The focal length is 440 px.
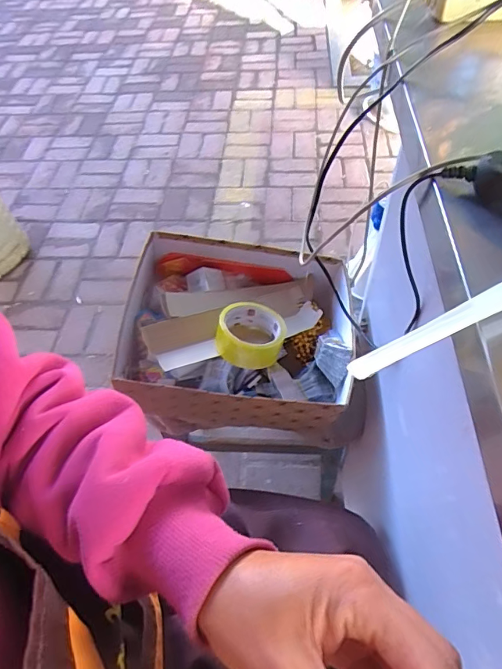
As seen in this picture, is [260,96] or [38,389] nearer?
[38,389]

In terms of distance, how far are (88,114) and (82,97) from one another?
14.6 centimetres

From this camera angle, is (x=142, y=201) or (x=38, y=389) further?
(x=142, y=201)

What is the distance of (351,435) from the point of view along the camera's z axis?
2.214 ft

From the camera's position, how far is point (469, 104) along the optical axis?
1.587ft

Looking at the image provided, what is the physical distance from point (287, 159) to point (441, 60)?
3.852 feet

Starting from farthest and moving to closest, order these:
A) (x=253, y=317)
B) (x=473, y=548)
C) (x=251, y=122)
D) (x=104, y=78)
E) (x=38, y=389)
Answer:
1. (x=104, y=78)
2. (x=251, y=122)
3. (x=253, y=317)
4. (x=473, y=548)
5. (x=38, y=389)

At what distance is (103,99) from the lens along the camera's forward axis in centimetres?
203.4

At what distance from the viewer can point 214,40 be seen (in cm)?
202.9

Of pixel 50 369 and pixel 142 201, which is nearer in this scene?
pixel 50 369

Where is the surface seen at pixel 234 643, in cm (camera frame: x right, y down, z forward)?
(-0.7, 13.5, 19.3)

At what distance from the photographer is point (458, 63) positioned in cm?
44.6

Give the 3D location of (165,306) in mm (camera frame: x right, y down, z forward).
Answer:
(-121, -39, 626)

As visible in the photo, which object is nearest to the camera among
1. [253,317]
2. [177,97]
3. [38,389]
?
[38,389]

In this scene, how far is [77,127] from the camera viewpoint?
1914 mm

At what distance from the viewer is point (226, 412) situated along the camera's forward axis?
0.578m

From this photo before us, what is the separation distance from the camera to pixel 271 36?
196.7 centimetres

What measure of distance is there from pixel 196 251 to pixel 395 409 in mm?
366

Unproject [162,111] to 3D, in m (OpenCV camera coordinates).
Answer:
(-0.371, -0.940, 1.864)

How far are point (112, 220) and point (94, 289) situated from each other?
11.49 inches

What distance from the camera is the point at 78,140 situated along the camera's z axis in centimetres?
188.1

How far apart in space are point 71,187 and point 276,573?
1.770 meters

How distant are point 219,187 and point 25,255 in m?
0.695
